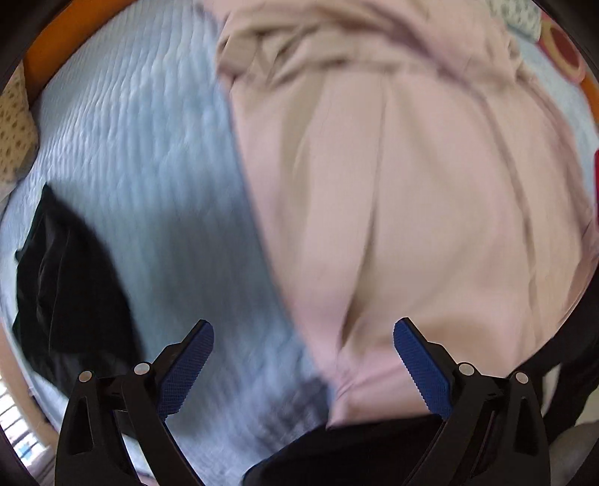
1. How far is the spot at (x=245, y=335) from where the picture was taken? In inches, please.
7.8 in
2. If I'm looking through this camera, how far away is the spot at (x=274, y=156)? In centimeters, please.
17.6 cm
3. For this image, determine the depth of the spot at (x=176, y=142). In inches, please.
6.8 in
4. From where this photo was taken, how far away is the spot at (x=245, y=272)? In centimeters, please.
18.9 cm
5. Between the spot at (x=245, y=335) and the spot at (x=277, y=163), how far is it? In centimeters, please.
15.3 cm
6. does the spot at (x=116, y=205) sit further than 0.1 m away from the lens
Yep
